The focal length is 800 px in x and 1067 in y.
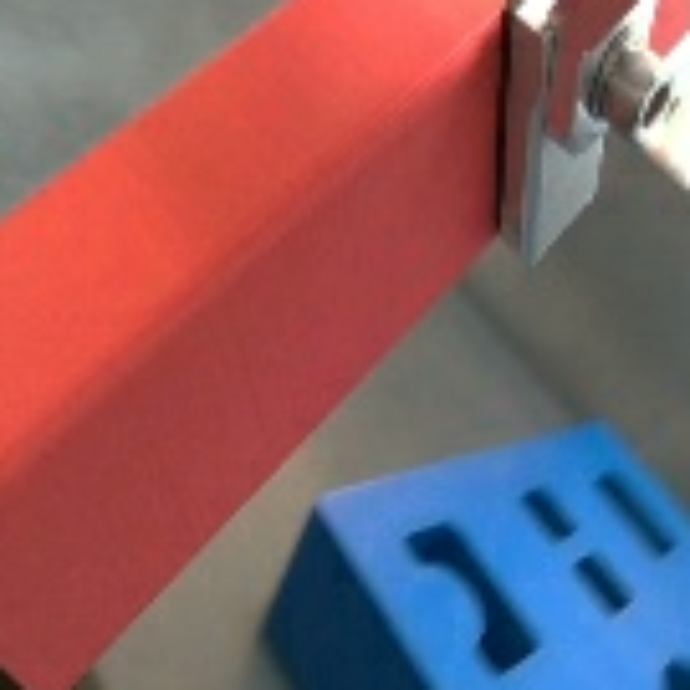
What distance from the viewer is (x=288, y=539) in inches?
13.54

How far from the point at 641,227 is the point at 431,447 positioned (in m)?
0.211

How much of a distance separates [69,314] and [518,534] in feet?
0.851

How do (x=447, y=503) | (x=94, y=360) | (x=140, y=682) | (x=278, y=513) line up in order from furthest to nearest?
(x=278, y=513), (x=447, y=503), (x=140, y=682), (x=94, y=360)

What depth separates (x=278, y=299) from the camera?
0.106 meters

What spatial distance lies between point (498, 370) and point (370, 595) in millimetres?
306

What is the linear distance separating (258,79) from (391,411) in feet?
1.133

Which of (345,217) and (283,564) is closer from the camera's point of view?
(345,217)

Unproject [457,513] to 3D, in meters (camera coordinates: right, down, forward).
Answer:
(0.045, 0.050, 0.317)

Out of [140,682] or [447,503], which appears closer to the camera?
[140,682]

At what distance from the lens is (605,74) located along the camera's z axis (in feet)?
0.365

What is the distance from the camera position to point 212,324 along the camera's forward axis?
10.0cm

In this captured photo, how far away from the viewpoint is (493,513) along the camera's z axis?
1.079 ft

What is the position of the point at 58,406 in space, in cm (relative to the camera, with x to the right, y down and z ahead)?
(-3.1, 0.5, 9.1)

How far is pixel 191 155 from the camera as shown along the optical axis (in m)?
0.106

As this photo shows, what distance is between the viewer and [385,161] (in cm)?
10.9

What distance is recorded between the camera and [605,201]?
1.816 feet

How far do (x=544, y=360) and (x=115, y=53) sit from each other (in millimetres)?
321

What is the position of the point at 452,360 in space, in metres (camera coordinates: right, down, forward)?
(0.072, 0.008, 0.530)

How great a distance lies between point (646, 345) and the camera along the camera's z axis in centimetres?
52.7

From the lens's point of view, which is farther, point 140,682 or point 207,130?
point 140,682

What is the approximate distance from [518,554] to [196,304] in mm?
245

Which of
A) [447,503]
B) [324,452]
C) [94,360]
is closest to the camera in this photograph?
[94,360]
